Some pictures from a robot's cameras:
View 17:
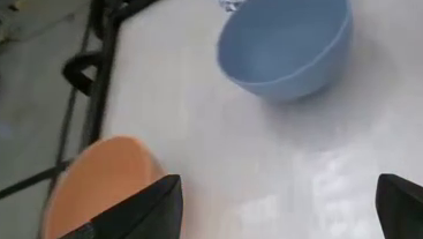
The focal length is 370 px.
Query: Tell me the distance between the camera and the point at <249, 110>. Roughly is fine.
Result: 45 cm
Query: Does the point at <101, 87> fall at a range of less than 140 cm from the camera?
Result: yes
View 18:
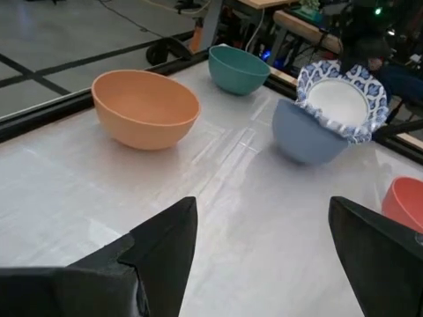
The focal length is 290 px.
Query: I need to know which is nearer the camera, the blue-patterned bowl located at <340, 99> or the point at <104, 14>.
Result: the blue-patterned bowl located at <340, 99>
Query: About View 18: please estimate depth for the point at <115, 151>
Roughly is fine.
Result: 42 cm
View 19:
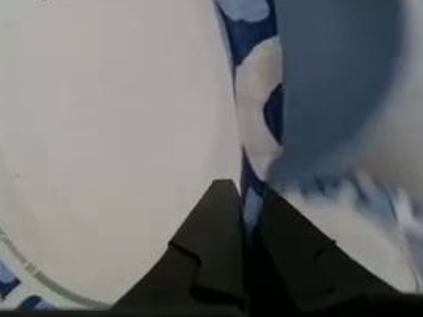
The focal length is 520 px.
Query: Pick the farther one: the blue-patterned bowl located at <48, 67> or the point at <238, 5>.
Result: the blue-patterned bowl located at <48, 67>
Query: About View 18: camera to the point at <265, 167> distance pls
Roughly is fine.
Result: 49 cm
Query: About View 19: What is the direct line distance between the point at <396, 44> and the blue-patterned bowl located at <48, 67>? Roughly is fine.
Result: 20 cm
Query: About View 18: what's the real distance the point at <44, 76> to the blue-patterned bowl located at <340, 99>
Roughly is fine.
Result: 192 cm
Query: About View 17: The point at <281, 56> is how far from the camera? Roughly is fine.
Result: 44 cm
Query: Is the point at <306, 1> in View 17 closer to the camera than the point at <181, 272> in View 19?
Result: no
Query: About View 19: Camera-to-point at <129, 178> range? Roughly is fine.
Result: 15 cm
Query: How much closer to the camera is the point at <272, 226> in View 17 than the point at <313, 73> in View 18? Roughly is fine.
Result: 19 cm
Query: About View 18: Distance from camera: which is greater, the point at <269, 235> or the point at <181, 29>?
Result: the point at <181, 29>
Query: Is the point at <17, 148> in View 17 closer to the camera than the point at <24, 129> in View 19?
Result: no
